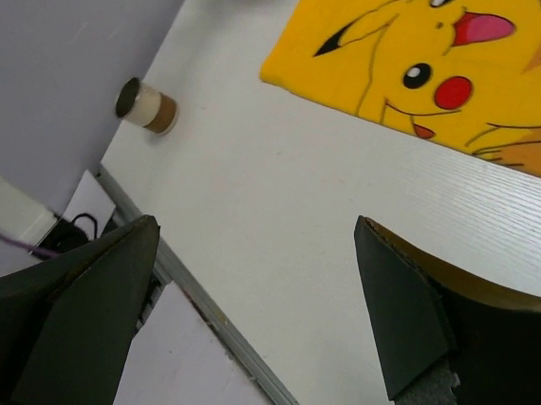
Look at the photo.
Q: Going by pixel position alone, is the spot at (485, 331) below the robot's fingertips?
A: Yes.
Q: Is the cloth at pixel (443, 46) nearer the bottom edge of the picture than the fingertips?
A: No.
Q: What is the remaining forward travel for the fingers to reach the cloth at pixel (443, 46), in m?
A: 0.26 meters ahead.
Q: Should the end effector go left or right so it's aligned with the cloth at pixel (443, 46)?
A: Right.
